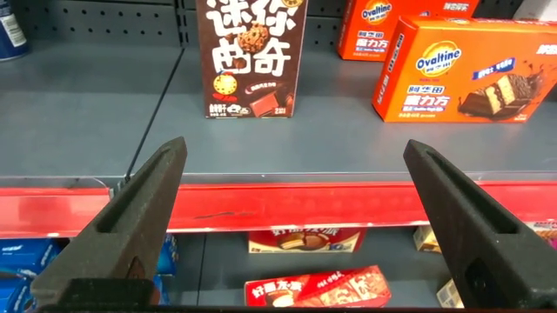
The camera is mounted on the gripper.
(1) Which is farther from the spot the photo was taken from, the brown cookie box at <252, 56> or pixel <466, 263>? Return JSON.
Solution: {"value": "brown cookie box at <252, 56>"}
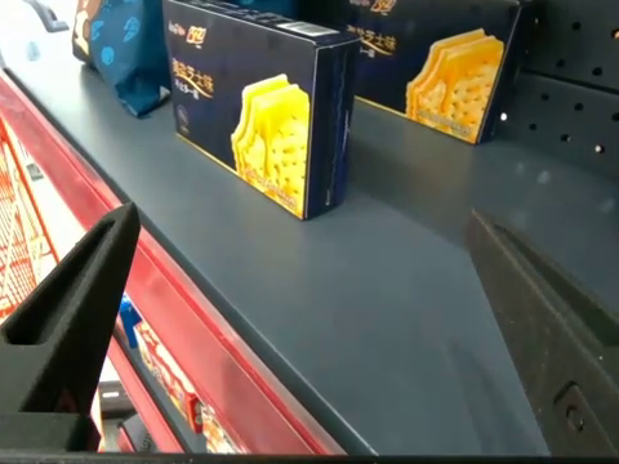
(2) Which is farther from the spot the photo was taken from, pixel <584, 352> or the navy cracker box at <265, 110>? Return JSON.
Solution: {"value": "navy cracker box at <265, 110>"}
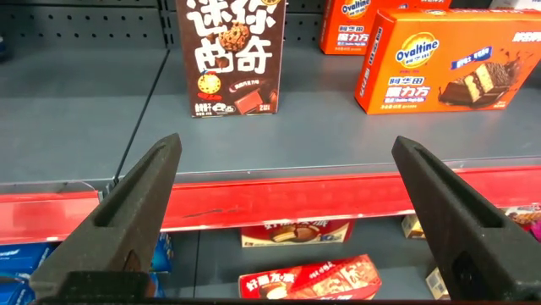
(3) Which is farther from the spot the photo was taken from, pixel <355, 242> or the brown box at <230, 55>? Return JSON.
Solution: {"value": "pixel <355, 242>"}
